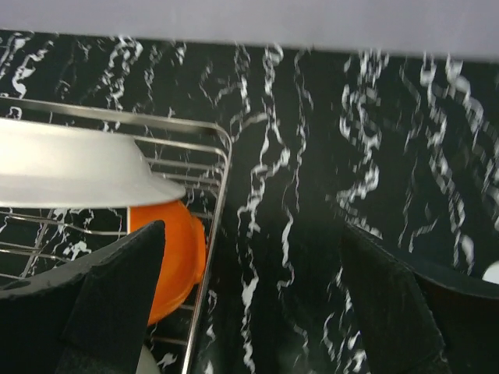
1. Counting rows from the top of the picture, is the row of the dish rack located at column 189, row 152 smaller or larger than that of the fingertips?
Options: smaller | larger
smaller
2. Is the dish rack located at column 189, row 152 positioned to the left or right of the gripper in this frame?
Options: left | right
left
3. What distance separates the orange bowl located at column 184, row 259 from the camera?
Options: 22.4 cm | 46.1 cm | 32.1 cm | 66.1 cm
22.4 cm
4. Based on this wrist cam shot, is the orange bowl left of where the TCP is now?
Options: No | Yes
Yes
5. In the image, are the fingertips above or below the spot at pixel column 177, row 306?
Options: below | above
above
